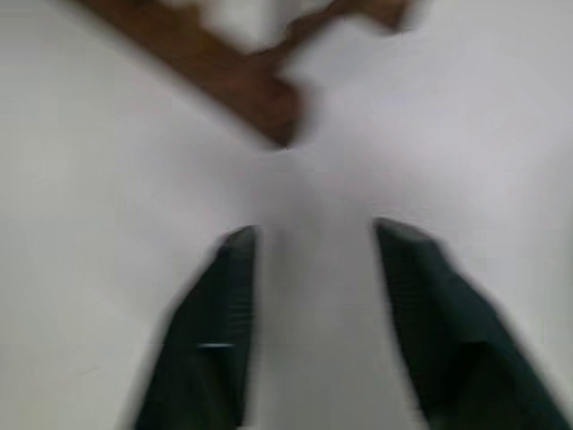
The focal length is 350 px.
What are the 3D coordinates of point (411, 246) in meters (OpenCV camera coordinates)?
(0.028, 0.007, 0.077)

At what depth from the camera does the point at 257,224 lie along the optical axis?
0.12 meters

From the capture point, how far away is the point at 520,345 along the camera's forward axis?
0.06 metres

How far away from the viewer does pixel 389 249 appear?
86 mm

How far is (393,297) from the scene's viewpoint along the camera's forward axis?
3.22 inches

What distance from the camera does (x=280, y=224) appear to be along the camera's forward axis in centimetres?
11.6

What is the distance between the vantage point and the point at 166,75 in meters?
0.15

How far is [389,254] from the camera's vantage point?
0.281ft

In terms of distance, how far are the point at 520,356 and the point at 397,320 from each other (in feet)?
0.08

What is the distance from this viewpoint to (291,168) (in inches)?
5.17

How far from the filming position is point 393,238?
0.278 feet

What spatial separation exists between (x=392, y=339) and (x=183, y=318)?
0.04m

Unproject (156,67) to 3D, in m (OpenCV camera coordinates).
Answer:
(-0.055, -0.064, 0.153)

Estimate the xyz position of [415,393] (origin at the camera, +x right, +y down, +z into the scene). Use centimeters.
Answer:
(2.8, 3.7, 7.2)

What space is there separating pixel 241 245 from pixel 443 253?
45mm
